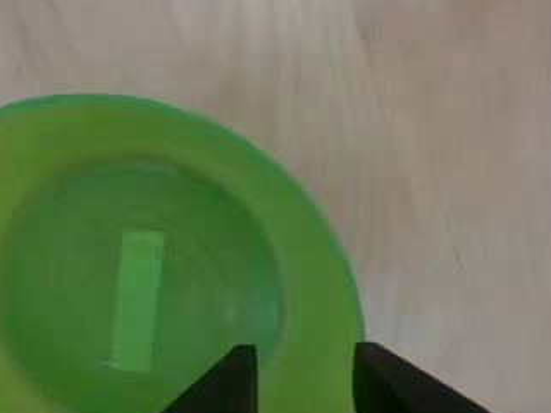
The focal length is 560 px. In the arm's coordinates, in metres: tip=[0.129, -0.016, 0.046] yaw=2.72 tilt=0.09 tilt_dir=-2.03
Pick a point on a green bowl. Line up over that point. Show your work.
Green bowl: pixel (95, 243)
Going straight down, the gripper lands at: (284, 289)
Error right in the image ≈ -0.051 m
Error up in the image ≈ 0.014 m
Image right, in the arm's axes = (cos(yaw), sin(yaw)) = (cos(2.72), sin(2.72)) = (-0.912, 0.409)
Image up, in the arm's axes = (-sin(yaw), cos(yaw)) = (-0.409, -0.912)
Move = error right × image right + error up × image up = -0.051 × (-0.912, 0.409) + 0.014 × (-0.409, -0.912) = (0.041, -0.034) m
Goal = tip + move = (0.129, -0.016) + (0.041, -0.034) = (0.170, -0.050) m
Distance to move = √(0.041² + (-0.034)²) = 0.053 m
Lined up before moving (within 0.02 m)? 0.053 ≥ 0.02, so no
